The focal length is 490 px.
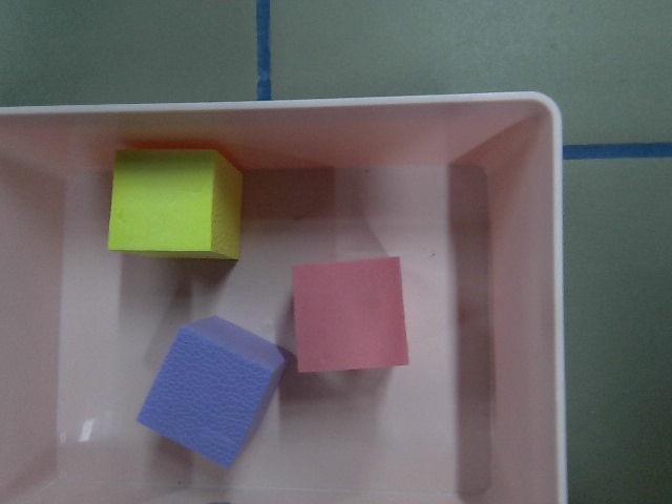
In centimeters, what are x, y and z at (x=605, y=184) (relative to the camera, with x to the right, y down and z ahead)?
(18.3, -4.5, 33.1)

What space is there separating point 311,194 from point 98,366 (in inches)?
7.66

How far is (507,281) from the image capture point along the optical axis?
298 mm

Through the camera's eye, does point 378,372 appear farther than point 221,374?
Yes

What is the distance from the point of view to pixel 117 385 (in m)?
0.342

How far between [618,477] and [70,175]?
0.433m

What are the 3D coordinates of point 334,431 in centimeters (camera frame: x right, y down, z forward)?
(-0.2, 12.3, 33.1)

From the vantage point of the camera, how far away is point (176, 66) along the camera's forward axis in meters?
0.357

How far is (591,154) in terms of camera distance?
13.10 inches

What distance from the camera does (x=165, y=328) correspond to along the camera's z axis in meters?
0.343

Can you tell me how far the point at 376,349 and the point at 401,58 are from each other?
207mm

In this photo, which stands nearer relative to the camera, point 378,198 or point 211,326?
point 211,326

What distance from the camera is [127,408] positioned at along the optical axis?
34.1 cm

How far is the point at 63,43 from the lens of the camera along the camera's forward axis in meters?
0.364

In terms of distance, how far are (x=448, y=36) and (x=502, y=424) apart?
26.7 centimetres

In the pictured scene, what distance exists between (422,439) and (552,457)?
108 millimetres

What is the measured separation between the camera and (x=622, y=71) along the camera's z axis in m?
0.335

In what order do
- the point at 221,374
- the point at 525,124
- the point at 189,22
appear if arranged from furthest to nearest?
the point at 189,22 → the point at 221,374 → the point at 525,124

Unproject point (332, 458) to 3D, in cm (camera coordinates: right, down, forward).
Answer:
(-0.3, 14.1, 33.0)

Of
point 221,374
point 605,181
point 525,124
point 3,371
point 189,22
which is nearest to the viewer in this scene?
point 525,124

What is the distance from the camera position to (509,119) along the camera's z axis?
0.260 m

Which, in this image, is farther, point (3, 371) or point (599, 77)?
point (599, 77)

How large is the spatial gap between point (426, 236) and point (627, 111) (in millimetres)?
162
